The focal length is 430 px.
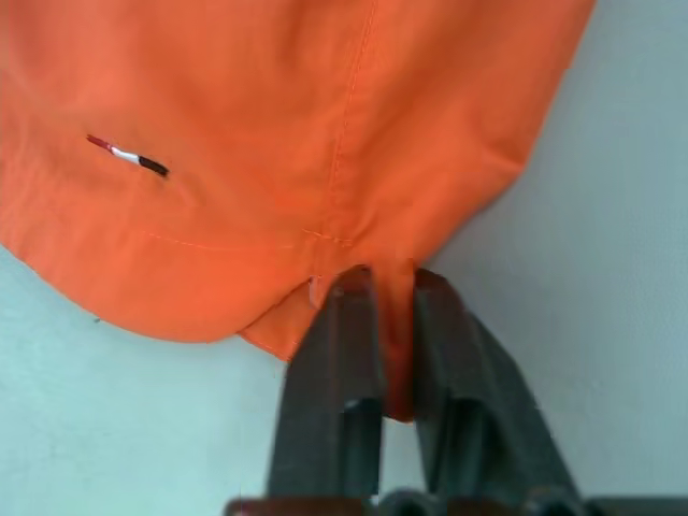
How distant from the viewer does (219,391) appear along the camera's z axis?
126 millimetres

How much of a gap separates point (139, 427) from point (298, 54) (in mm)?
125

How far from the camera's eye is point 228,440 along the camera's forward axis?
0.408 feet

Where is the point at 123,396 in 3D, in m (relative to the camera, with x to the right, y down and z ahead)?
(-0.075, 0.047, 0.142)

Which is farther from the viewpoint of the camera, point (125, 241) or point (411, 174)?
point (125, 241)

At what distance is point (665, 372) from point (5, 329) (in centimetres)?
21.4

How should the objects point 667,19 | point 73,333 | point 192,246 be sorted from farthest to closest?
point 73,333
point 192,246
point 667,19

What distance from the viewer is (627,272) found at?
0.287 ft

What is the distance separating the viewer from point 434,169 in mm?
86

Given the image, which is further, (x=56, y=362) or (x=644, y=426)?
(x=56, y=362)

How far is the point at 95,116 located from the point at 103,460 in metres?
0.113

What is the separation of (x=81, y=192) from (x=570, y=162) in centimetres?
13.7

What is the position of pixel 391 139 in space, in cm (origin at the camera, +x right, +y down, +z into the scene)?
(1.0, -2.5, 8.9)

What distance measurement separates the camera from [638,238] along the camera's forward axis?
0.087m

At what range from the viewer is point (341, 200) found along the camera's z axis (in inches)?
3.72

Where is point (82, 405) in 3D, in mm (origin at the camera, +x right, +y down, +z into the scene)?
(-93, 52, 148)

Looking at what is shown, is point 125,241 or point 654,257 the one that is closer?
point 654,257

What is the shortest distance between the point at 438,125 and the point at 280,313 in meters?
0.059

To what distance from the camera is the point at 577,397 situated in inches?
3.59

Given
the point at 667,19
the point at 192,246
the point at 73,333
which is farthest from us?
the point at 73,333

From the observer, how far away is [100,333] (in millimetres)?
148

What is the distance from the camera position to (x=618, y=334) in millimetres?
89

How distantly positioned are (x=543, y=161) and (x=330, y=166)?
47mm
